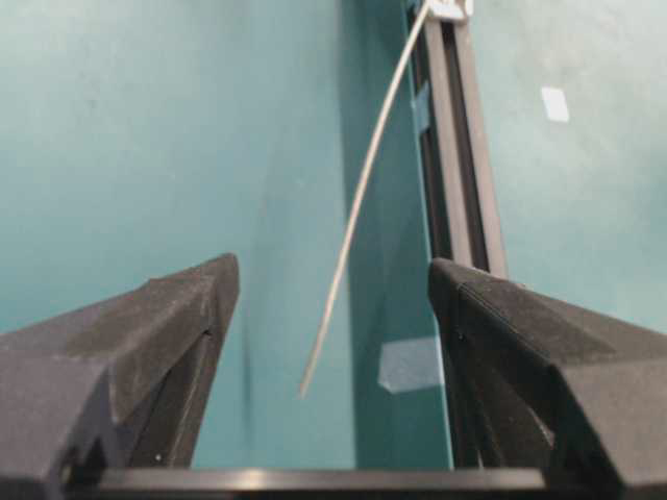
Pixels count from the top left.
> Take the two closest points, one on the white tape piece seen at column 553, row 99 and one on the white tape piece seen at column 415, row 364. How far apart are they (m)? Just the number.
0.131
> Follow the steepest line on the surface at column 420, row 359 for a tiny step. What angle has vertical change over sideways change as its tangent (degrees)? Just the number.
3
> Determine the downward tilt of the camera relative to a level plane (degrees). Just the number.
61
